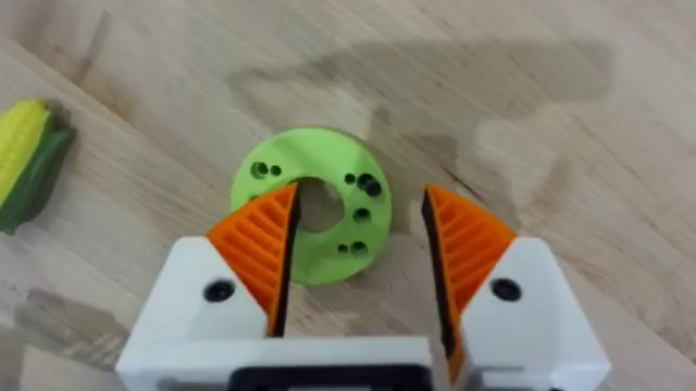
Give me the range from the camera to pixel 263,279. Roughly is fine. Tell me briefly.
Around 13 cm.

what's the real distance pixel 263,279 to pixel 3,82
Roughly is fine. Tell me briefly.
Roughly 22 cm in a straight line.

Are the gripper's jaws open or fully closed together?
The gripper's jaws are open, with a gap between them.

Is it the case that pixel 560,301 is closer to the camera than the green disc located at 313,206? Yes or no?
yes

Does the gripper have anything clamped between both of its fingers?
No, nothing is clamped between them

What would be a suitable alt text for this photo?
A gripper with orange ribbed fingers reaches over a lime-green ring with small holes on a pale wooden surface, with a toy corn cob at the left.

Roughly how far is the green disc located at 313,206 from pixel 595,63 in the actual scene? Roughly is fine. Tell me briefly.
Best guess: 17 cm.

